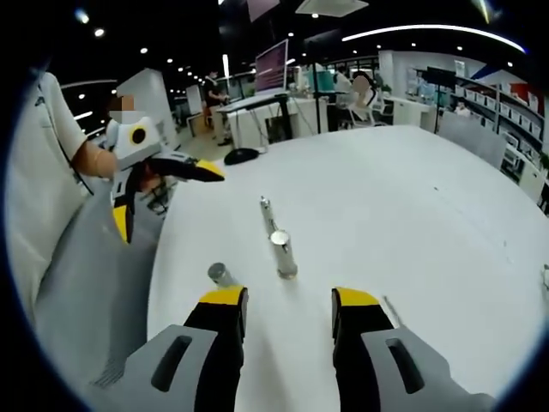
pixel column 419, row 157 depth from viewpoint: 432 mm
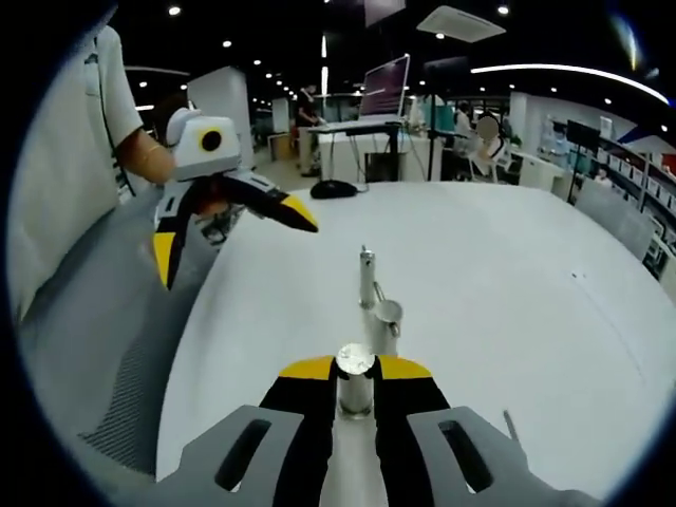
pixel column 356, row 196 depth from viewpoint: 508 mm
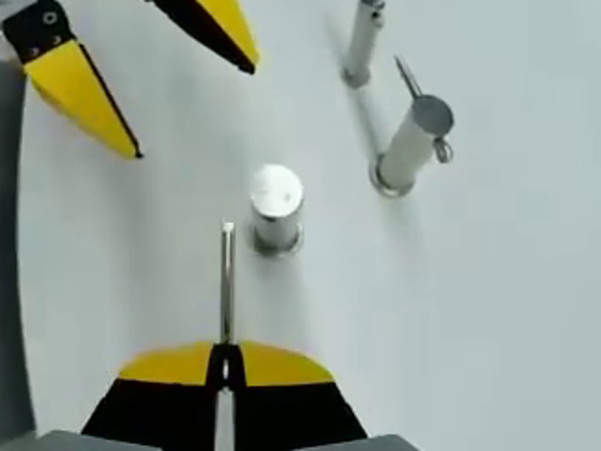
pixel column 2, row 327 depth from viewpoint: 201 mm
